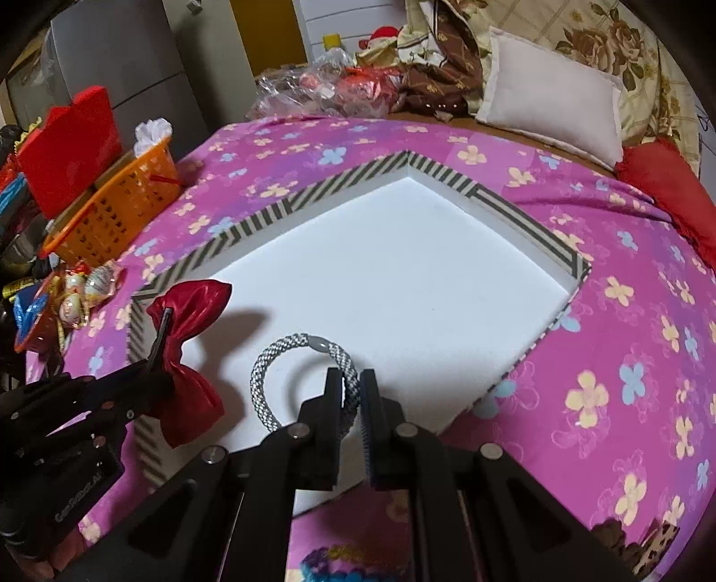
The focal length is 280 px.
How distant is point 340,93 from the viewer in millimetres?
572

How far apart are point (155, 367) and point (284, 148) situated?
0.453m

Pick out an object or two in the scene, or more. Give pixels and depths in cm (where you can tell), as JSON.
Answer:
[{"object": "bow", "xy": [192, 313], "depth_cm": 15.4}, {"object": "box", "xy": [286, 206], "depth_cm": 24.5}, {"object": "bracelet", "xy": [268, 358]}]

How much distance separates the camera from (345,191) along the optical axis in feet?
0.874

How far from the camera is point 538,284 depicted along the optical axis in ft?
0.596

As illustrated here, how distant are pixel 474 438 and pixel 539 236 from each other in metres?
0.163

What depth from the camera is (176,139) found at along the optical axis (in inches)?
34.70

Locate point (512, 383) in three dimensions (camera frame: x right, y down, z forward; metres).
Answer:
(0.106, 0.049, 0.146)

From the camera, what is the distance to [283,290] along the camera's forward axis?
8.65 inches

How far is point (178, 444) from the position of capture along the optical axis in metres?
0.128

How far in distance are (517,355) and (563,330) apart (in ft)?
0.166

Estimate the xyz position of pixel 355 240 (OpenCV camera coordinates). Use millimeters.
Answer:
(9, -59, 240)

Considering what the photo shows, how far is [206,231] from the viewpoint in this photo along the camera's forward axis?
314 mm

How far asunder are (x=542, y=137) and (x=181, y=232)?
0.754 metres

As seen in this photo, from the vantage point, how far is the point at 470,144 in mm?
347

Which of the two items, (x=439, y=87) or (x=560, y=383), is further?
(x=439, y=87)

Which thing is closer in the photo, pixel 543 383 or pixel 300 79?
pixel 543 383

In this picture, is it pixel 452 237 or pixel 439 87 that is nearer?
pixel 452 237
